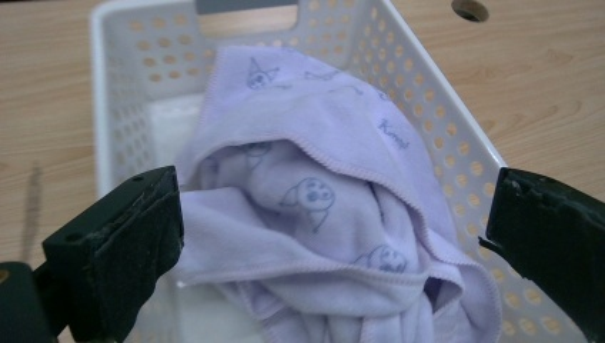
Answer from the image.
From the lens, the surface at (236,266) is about 16 centimeters away.
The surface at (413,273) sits 15 centimeters from the camera.
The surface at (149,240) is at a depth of 7 centimeters.
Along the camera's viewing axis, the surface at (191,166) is 20 centimeters out.
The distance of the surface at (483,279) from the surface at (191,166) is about 19 centimeters.
